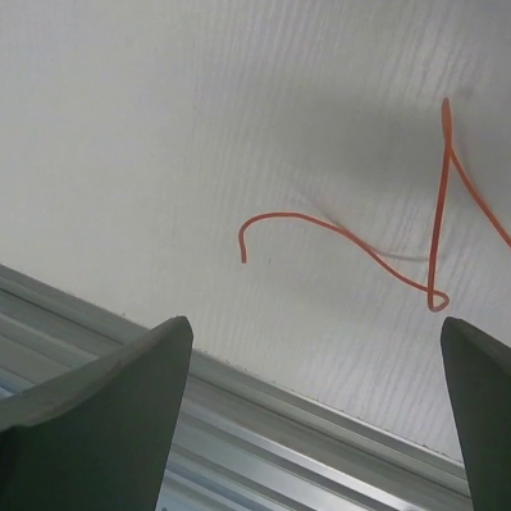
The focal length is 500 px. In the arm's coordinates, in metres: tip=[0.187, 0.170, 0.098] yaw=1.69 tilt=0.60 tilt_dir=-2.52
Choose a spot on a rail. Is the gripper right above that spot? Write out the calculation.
Rail: at (264, 442)
Spot straight below the gripper: (377, 241)
Offset right in the image ≈ -0.066 m
Offset up in the image ≈ -0.135 m
Image right, in the arm's axes = (cos(yaw), sin(yaw)) = (cos(1.69), sin(1.69)) = (-0.119, 0.993)
Image up, in the arm's axes = (-sin(yaw), cos(yaw)) = (-0.993, -0.119)
Move = offset right * image right + offset up * image up = -0.066 * (-0.119, 0.993) + (-0.135) * (-0.993, -0.119) = (0.142, -0.049) m
New position = tip + move = (0.187, 0.170) + (0.142, -0.049) = (0.329, 0.121) m
Distance to move = sqrt(0.142^2 + (-0.049)^2) = 0.150 m
Lined up (within 0.02 m)? 0.150 >= 0.02, so no
